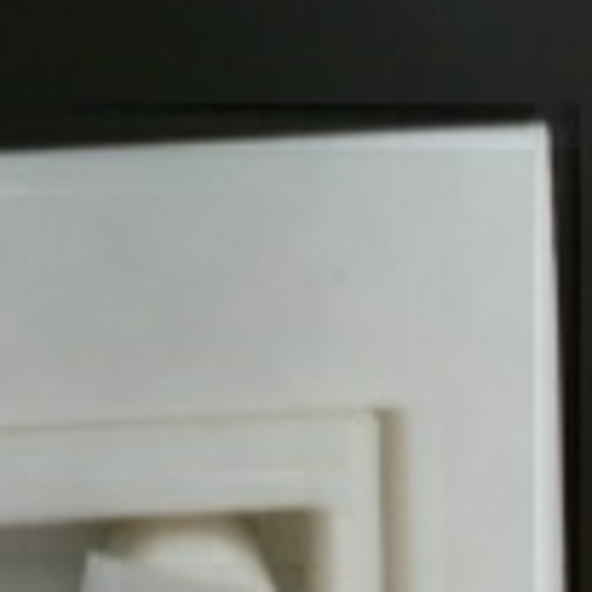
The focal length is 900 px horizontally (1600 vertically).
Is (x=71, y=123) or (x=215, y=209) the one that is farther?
(x=71, y=123)

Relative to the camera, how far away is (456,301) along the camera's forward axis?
116 mm

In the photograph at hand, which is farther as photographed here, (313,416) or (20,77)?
(20,77)

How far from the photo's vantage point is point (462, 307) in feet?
0.382

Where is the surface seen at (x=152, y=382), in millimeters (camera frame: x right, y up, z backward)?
(-18, -6, -111)

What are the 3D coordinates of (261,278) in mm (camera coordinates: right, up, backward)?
(-4, 1, -113)

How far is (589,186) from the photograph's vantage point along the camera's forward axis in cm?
15.0

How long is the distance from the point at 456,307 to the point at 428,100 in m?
0.034

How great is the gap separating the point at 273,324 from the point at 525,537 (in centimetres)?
3.4

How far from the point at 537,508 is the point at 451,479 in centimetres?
1.1

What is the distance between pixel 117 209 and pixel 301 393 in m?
0.026

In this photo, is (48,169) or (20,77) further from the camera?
(20,77)

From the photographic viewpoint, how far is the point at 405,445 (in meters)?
0.116

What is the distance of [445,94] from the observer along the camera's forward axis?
14.6 centimetres

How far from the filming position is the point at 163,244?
0.111 meters

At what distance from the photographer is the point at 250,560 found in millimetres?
116

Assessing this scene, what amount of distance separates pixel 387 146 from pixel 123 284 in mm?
34

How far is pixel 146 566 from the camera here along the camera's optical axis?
0.114 metres

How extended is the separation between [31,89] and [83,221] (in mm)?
34

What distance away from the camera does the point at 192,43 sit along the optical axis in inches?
5.52

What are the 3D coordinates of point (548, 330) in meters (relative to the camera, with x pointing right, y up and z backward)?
(0.031, -0.002, -0.119)
